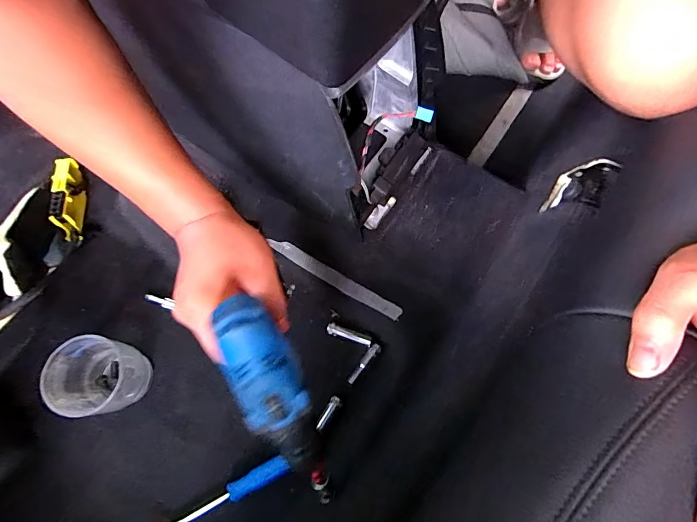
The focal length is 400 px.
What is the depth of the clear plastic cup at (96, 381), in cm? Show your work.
Edges: (39, 375), (153, 375)
Actual size ≈ 14.1 cm
Apparent size = 153 − 39 = 114 px
Depth = focal length × actual size ÷ apparent size = 400 × 14.1 ÷ 114 = 49.5 cm
